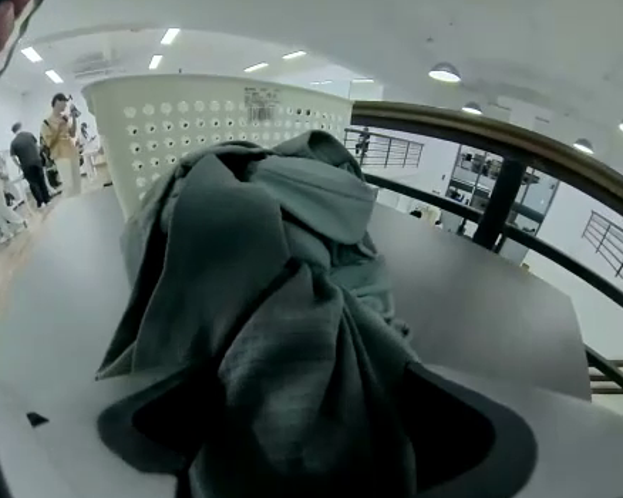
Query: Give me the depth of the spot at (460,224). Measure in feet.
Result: approximately 21.5 ft
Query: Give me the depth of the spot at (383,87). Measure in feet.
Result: approximately 13.2 ft
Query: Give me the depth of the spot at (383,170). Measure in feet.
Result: approximately 17.3 ft
